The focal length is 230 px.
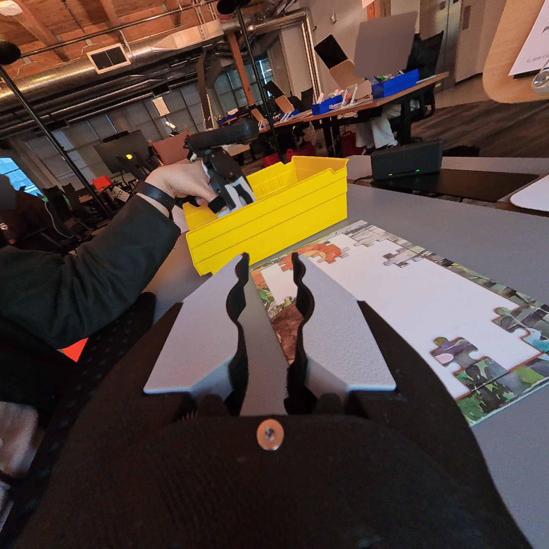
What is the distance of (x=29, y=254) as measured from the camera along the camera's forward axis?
0.30 m

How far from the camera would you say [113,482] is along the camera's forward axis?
1.71 inches

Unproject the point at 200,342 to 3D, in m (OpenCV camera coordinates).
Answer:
(-0.025, 0.023, 0.076)

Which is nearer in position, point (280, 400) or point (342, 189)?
point (280, 400)

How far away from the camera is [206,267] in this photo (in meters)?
0.37

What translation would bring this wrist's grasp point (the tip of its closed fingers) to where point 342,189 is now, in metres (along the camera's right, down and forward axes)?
(0.117, -0.132, 0.239)

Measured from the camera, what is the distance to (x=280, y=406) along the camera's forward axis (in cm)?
19.7

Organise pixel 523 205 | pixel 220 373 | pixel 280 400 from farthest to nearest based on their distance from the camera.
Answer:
pixel 523 205, pixel 280 400, pixel 220 373

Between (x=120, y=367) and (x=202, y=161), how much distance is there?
0.39 m

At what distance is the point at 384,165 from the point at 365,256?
30.2 cm

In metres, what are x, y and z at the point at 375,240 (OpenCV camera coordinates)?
(0.151, -0.050, 0.345)

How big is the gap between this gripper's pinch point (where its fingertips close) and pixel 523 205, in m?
0.36

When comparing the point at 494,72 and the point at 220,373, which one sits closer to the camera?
the point at 220,373

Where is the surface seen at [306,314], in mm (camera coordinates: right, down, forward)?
(14, 17, 101)

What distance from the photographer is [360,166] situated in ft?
2.13

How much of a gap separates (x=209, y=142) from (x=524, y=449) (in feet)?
1.54

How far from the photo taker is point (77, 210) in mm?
3444

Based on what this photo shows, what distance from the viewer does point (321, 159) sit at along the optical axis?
433mm

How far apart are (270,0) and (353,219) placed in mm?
7308

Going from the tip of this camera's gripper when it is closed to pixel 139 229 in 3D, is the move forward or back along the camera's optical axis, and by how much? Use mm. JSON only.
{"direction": "forward", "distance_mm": 212}

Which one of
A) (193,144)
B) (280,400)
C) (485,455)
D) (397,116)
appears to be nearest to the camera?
(485,455)

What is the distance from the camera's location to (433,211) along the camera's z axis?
0.36 m

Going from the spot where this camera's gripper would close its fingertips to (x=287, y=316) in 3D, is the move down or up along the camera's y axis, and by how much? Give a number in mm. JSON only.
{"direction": "down", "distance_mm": 63}

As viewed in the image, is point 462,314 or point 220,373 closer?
point 220,373

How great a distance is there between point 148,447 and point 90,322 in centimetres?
36.8

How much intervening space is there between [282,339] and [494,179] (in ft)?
1.42

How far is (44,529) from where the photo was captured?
0.135 ft
